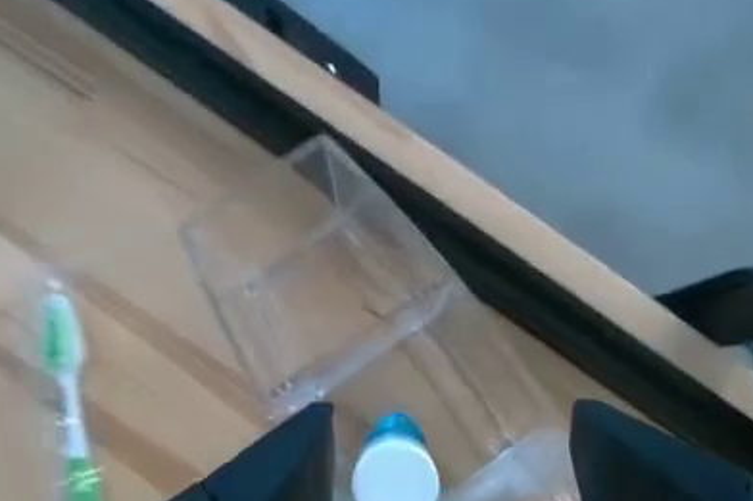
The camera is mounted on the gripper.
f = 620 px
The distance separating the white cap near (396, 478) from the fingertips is 5.6 cm.
